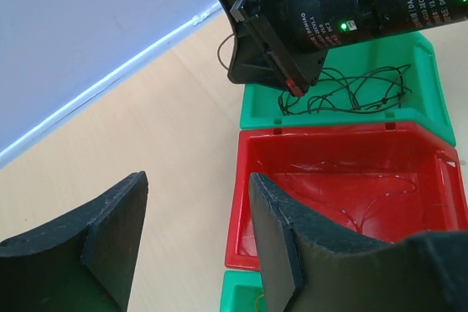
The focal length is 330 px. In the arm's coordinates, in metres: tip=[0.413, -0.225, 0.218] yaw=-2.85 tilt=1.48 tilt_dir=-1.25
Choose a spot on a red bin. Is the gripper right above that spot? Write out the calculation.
Red bin: at (238, 213)
Where the gripper would land: (274, 270)
Error right in the image ≈ -0.014 m
Error up in the image ≈ 0.031 m
Image right, in the arm's axes = (cos(yaw), sin(yaw)) = (cos(-2.85), sin(-2.85)) = (-0.958, -0.287)
Image up, in the arm's axes = (-sin(yaw), cos(yaw)) = (0.287, -0.958)
Move = error right · image right + error up · image up = -0.014 · (-0.958, -0.287) + 0.031 · (0.287, -0.958) = (0.022, -0.026) m
Target = tip + move = (0.413, -0.225) + (0.022, -0.026) = (0.435, -0.251) m
Distance to move = √(0.022² + (-0.026)²) = 0.034 m
Lined up (within 0.02 m)? 0.034 ≥ 0.02, so no
